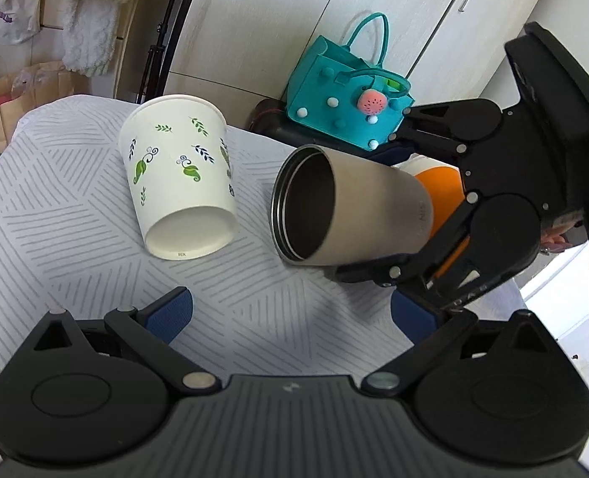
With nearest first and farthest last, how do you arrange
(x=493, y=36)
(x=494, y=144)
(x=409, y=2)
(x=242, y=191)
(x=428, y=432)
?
(x=428, y=432), (x=494, y=144), (x=242, y=191), (x=409, y=2), (x=493, y=36)

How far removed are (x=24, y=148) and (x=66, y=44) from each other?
27.00 inches

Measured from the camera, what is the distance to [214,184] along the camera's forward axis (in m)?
0.15

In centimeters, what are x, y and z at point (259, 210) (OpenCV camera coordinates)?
(-2.6, -2.1, 23.0)

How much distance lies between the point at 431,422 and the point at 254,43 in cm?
88.0

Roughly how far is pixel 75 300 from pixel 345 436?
0.464 ft

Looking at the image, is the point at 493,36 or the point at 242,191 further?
the point at 493,36

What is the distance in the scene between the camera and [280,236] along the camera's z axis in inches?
8.18

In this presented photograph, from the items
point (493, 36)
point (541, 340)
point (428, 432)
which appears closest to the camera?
point (428, 432)

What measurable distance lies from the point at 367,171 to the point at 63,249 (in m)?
0.18

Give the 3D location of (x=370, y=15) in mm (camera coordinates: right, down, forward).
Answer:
(206, -586, 656)

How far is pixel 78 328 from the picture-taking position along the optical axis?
7.3 centimetres

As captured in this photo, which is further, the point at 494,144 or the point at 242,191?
the point at 242,191

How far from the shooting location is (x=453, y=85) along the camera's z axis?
0.91 meters

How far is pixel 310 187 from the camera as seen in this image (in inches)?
8.15

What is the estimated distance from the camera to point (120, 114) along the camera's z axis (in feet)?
0.74

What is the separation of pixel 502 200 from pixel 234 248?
16.3 cm

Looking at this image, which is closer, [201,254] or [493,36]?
[201,254]

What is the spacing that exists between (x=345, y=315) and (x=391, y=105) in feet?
2.23

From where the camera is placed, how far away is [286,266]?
8.15 inches

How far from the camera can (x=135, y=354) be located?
0.07m

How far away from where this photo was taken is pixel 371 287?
231mm

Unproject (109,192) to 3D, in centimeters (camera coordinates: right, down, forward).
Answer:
(-12.0, -2.8, 17.6)
